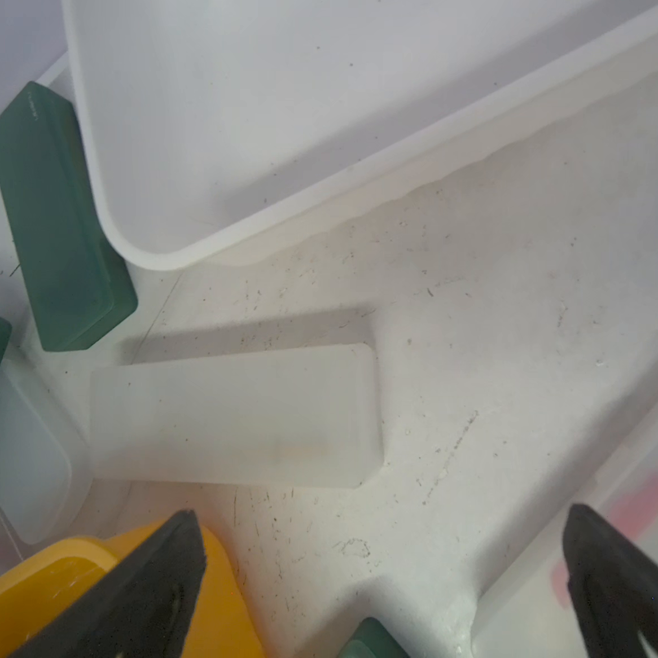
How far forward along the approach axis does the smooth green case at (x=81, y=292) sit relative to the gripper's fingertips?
0.181 m

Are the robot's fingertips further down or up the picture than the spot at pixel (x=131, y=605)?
up

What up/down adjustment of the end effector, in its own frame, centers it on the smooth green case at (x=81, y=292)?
0.020 m down

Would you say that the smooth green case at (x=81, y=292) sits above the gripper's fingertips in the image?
yes

